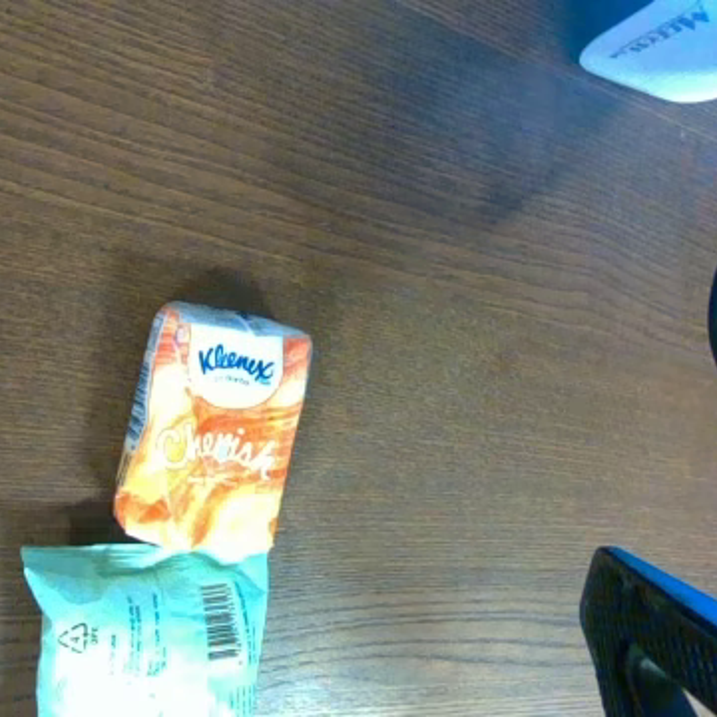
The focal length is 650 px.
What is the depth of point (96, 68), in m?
0.208
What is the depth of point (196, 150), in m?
0.224
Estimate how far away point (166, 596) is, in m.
0.208
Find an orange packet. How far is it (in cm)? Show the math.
Pixel: (220, 389)
Opposite edges: (186, 549), (237, 314)
Size in the image = √((237 - 186)² + (549 - 314)²) = 240 px
Physical size ≈ 7.9 cm
Distance = focal length × physical size / size in the image = 650 × 7.9 / 240 = 21.4 cm
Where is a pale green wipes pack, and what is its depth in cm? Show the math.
Pixel: (154, 614)
Opposite edges: (42, 630), (261, 630)
Size in the image = 261 - 42 = 219 px
Physical size ≈ 7.1 cm
Distance = focal length × physical size / size in the image = 650 × 7.1 / 219 = 21.1 cm
